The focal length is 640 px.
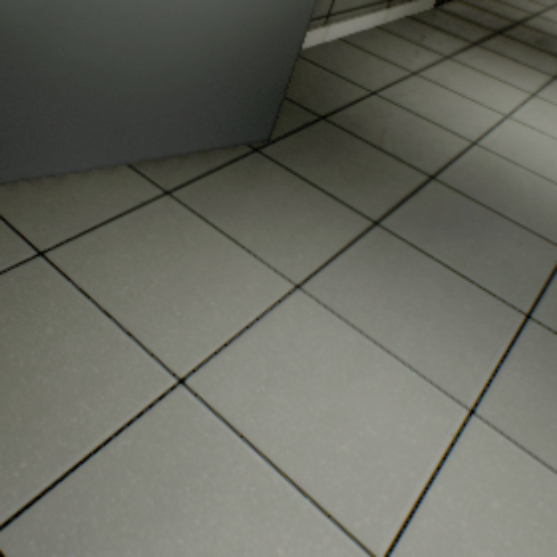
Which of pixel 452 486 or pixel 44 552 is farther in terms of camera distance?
pixel 452 486

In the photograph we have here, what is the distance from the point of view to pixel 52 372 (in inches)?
54.1

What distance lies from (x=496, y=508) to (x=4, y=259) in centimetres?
122

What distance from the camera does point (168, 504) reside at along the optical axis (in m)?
1.27

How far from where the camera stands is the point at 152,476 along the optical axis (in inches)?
51.2

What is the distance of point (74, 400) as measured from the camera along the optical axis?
1348 millimetres

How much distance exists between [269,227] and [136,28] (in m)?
0.73

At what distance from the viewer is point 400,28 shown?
402 cm

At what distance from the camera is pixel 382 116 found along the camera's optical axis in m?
2.90

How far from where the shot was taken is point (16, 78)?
149 cm

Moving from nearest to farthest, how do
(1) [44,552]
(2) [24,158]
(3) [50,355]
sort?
1. (1) [44,552]
2. (3) [50,355]
3. (2) [24,158]

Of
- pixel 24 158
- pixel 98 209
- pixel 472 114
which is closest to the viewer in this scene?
pixel 24 158

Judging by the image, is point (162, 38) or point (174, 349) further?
point (162, 38)

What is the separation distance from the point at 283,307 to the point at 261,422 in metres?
0.37

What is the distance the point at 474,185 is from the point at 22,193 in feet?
5.68

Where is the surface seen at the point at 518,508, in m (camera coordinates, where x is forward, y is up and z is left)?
(1.56, -0.45, -0.47)

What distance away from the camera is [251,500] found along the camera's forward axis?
4.41 feet

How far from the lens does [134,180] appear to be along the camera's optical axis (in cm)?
197

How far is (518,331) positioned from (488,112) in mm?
1639

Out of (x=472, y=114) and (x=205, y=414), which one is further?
(x=472, y=114)

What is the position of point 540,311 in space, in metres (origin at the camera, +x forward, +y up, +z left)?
(2.13, -0.07, -0.75)

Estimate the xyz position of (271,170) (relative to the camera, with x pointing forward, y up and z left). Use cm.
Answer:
(227, 39, 3)

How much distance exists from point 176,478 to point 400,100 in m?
2.31
